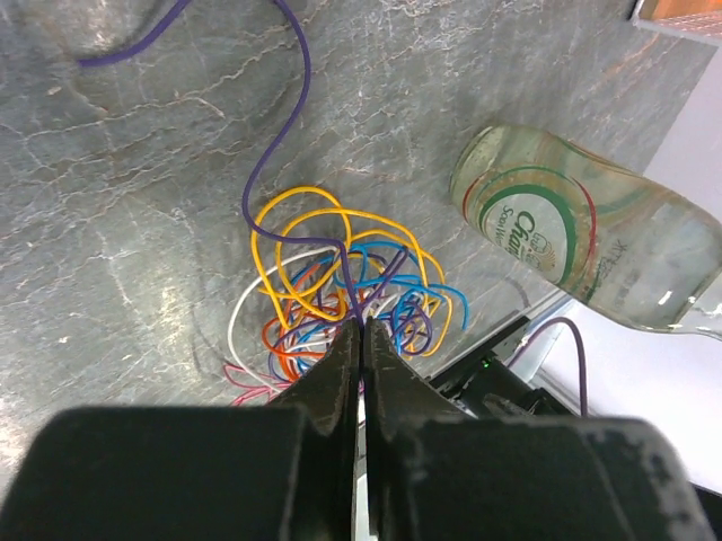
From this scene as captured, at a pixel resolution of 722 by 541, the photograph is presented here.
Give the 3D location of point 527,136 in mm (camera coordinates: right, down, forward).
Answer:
(82, -69, 227)

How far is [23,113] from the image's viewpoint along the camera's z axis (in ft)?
0.35

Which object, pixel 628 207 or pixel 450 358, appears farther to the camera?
pixel 450 358

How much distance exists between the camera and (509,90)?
0.24 m

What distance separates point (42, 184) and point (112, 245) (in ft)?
0.09

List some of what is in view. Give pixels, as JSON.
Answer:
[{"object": "single purple strand", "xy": [246, 196]}]

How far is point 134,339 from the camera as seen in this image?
16.8 cm

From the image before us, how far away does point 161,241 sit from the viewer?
152mm

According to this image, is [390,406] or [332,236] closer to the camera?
[390,406]

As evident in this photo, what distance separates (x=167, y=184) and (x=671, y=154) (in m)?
0.56

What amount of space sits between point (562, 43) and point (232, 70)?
0.20 metres

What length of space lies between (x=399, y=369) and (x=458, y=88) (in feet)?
0.52

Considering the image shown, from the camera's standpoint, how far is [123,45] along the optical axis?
11.2 cm

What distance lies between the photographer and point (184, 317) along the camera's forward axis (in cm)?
17.9

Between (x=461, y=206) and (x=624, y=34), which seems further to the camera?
(x=624, y=34)

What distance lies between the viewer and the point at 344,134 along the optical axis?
0.18 meters

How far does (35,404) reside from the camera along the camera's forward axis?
6.13 inches

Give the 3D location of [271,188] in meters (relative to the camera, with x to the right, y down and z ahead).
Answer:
(-0.037, -0.032, 0.170)
